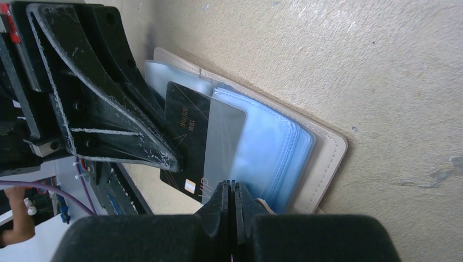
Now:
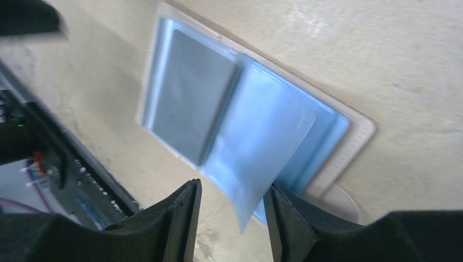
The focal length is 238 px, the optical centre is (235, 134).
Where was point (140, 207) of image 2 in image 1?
[152, 211]
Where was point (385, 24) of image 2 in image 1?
[341, 65]
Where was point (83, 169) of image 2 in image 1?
[112, 170]
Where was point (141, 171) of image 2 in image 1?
[151, 179]
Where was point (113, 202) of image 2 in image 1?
[132, 203]
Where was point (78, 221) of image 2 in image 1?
[108, 215]
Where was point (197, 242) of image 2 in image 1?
hidden
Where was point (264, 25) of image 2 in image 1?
[239, 57]
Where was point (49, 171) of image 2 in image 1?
[88, 168]
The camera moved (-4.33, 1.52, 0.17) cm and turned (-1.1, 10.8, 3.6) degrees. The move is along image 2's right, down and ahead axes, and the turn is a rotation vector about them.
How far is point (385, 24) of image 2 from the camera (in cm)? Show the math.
In image 1: (341, 65)
Lens distortion: small
Corrected for the turn = (341, 65) rotated by (1.1, -10.8, -3.6) degrees = (287, 60)
Shift in x = 287 - 385 = -98 px
Pixels from centre = 287 - 235 = 52 px
Depth = (focal length * move right - pixels from centre * move ahead) / shift = (238 * (-4.33) - 52 * 0.17) / (-98) = (-1030.54 - 8.84) / (-98) = -1039.38 / (-98) = 10.6 cm
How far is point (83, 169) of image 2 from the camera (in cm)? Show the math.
In image 1: (112, 170)
Lens distortion: small
Corrected for the turn = (112, 170) rotated by (1.1, -10.8, -3.6) degrees = (52, 180)
Shift in x = 52 - 83 = -31 px
Pixels from centre = 52 - 235 = -183 px
Depth = (focal length * move right - pixels from centre * move ahead) / shift = (238 * (-4.33) - (-183) * 0.17) / (-31) = (-1030.54 - (-31.11)) / (-31) = -999.43 / (-31) = 32.2 cm
